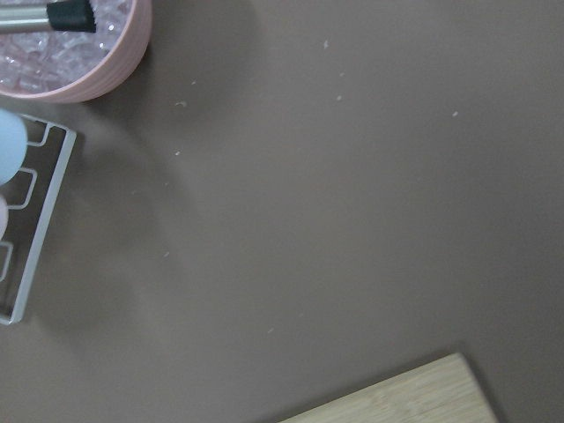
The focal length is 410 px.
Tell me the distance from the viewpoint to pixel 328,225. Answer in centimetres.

about 41.7 centimetres

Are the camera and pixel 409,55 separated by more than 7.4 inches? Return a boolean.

true

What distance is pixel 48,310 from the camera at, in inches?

about 17.8 inches

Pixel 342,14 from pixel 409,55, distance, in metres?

about 0.084 metres

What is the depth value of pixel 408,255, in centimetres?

about 40.4 centimetres

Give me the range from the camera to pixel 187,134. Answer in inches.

about 17.6 inches

